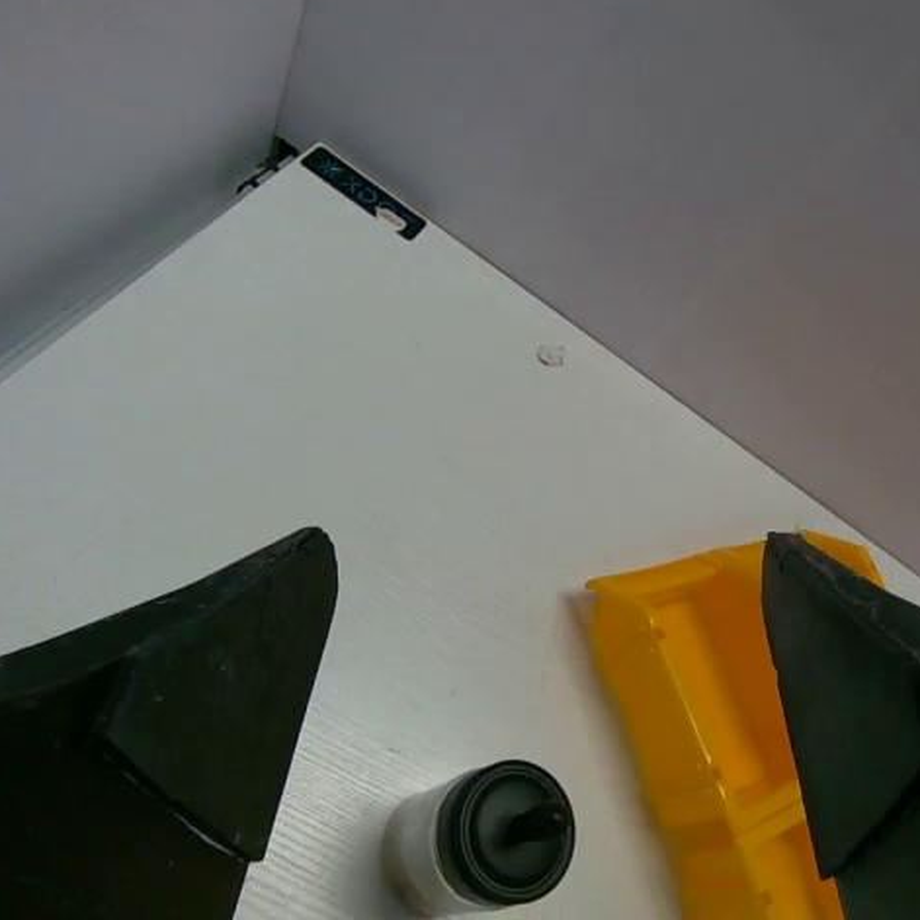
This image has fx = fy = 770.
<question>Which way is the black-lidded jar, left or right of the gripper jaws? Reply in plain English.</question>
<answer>Left for the black-lidded jar.</answer>
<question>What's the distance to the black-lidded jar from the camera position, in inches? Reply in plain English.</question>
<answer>The black-lidded jar sits about 13.4 inches away.</answer>
